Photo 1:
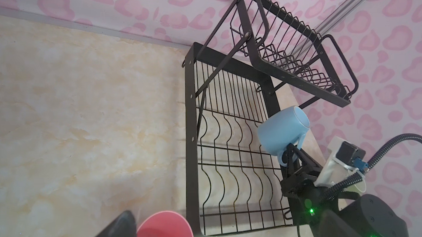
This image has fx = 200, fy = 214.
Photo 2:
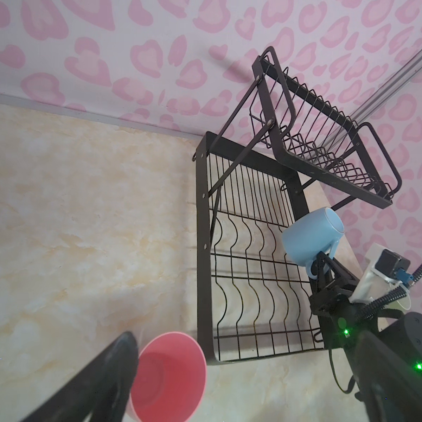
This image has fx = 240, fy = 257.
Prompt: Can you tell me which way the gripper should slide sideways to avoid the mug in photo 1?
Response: left

